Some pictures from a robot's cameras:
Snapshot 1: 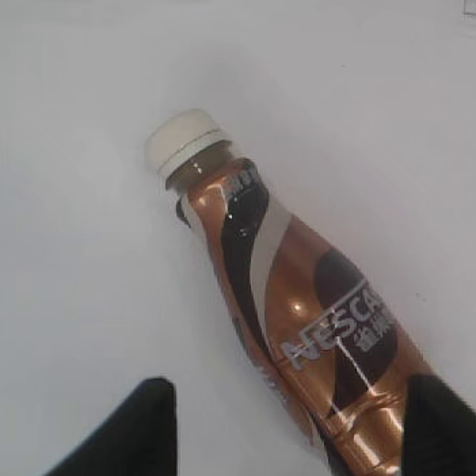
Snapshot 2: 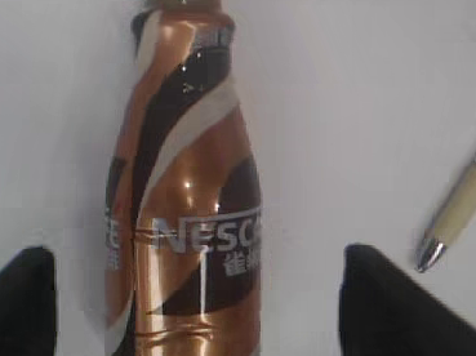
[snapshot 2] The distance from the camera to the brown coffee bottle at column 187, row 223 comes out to 208 millimeters.
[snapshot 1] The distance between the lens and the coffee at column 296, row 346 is 247 millimeters.
